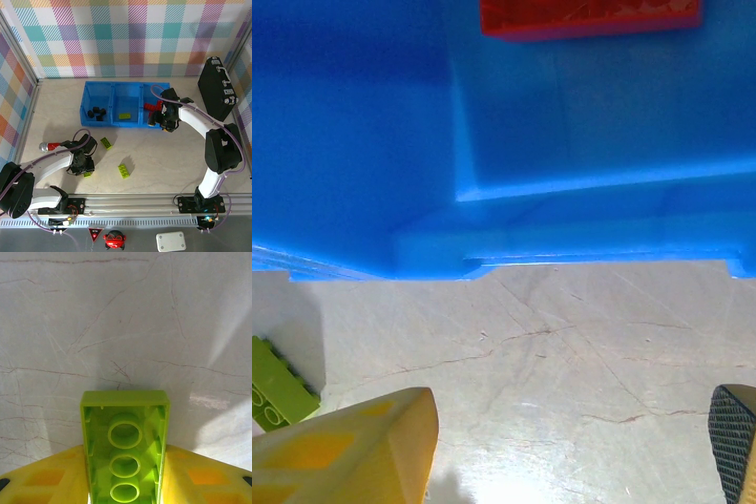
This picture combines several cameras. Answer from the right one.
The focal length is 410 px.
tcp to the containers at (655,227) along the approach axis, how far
I'd say 1.8 cm.
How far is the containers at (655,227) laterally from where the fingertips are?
I'd say 1.8 cm right.
